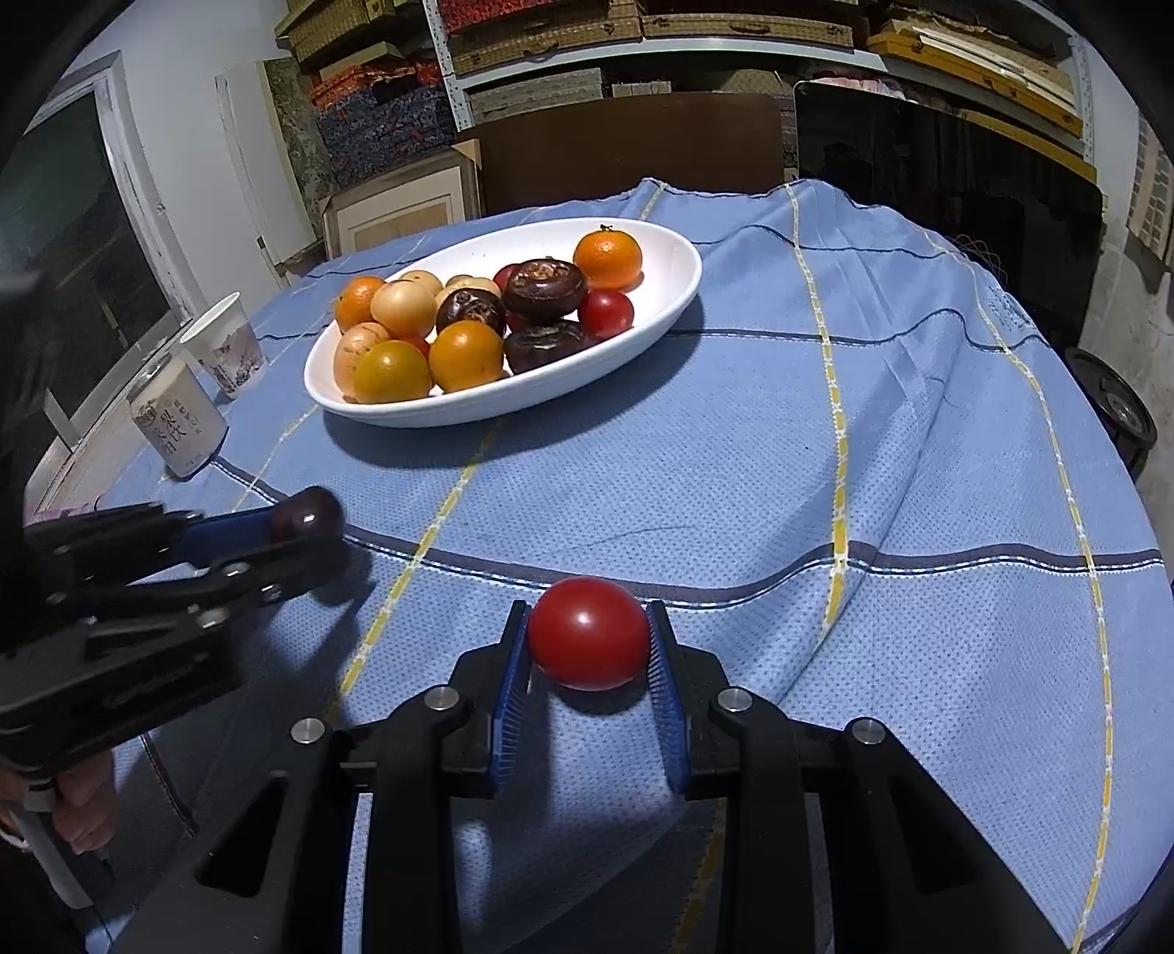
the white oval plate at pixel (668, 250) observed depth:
261 mm
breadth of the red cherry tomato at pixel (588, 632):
30 mm
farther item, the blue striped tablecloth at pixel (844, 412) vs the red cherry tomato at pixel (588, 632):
the blue striped tablecloth
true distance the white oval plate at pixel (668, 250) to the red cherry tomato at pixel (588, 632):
257 mm
